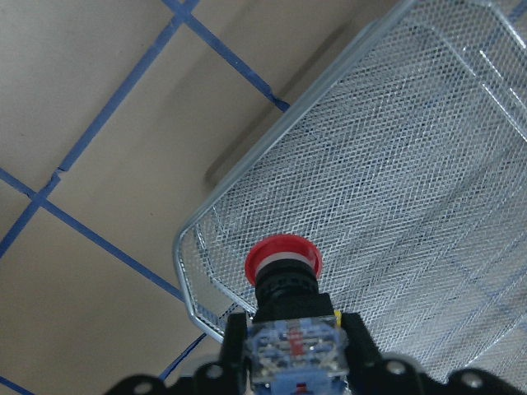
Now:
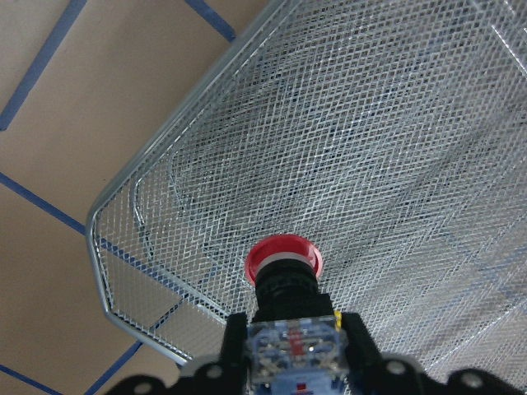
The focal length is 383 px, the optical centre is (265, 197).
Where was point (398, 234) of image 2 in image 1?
[416, 257]
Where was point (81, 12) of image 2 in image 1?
[144, 73]
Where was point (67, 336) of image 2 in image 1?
[101, 363]
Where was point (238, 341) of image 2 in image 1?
on the gripper
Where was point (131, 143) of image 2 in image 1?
[178, 181]
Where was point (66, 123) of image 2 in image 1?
[122, 165]
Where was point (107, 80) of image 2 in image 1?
[162, 128]
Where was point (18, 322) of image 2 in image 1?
[56, 350]
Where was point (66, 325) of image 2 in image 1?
[101, 353]
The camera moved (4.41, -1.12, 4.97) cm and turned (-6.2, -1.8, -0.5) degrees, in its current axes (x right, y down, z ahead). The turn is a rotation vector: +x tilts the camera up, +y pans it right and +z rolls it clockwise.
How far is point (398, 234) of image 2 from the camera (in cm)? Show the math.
Same point in image 1: (416, 257)
Lens distortion: small
Without the rotation = (416, 257) rotated by (6.2, 1.8, 0.5) degrees = (428, 217)
Disparity in x = 428 - 398 = 30 px
Pixels from centre = 428 - 265 = 163 px
Depth = (focal length * move right - pixels from centre * move ahead) / disparity = (383 * 4.41 - 163 * 4.97) / 30 = (1689.03 - 810.11) / 30 = 878.92 / 30 = 29.3 cm
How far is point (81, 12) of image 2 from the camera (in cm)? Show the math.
Same point in image 1: (144, 73)
Lens distortion: small
Without the rotation = (144, 73) rotated by (6.2, 1.8, 0.5) degrees = (154, 26)
Disparity in x = 154 - 81 = 73 px
Pixels from centre = 154 - 265 = -111 px
Depth = (focal length * move right - pixels from centre * move ahead) / disparity = (383 * 4.41 - (-111) * 4.97) / 73 = (1689.03 - (-551.67)) / 73 = 2240.7 / 73 = 30.7 cm
